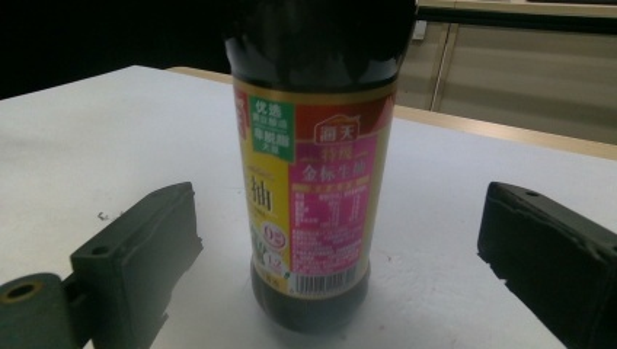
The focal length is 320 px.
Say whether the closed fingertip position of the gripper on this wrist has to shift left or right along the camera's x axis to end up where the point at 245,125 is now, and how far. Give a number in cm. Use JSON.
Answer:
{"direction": "left", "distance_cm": 3.1}

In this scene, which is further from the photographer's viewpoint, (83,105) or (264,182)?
(83,105)

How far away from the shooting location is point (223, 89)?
1.611ft

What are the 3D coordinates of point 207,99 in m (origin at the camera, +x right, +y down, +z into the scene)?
(-0.144, -0.109, 0.454)

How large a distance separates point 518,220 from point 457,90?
1478 mm

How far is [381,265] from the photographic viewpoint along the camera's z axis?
0.669 ft

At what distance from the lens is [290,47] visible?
85 mm

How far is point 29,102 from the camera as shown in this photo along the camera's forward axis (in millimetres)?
439

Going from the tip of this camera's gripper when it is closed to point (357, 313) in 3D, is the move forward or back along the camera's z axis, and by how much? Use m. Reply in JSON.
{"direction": "forward", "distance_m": 0.063}

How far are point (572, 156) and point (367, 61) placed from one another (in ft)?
1.16

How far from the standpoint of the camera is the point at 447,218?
242 millimetres

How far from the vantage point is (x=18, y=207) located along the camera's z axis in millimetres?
249

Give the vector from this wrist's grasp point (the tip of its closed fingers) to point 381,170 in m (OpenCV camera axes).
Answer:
(0.021, -0.010, 0.013)

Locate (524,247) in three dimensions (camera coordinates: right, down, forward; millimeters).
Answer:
(51, 17, 74)

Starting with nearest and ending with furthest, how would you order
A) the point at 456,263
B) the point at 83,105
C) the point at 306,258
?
the point at 306,258, the point at 456,263, the point at 83,105

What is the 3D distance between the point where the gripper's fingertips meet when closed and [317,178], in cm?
1.0

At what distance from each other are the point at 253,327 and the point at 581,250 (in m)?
0.15

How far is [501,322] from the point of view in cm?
17.1

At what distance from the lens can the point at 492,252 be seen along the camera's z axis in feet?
0.28

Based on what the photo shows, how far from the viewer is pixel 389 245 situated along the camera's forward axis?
8.64 inches

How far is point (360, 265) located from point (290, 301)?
0.04 m

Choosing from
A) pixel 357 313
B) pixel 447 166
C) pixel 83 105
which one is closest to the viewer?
pixel 357 313

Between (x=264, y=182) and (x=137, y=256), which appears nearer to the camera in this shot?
(x=137, y=256)

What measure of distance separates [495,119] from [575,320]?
153.8 centimetres

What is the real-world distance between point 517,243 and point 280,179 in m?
0.07

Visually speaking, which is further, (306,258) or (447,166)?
(447,166)

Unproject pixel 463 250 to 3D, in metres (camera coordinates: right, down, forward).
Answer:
(0.107, 0.052, 0.215)
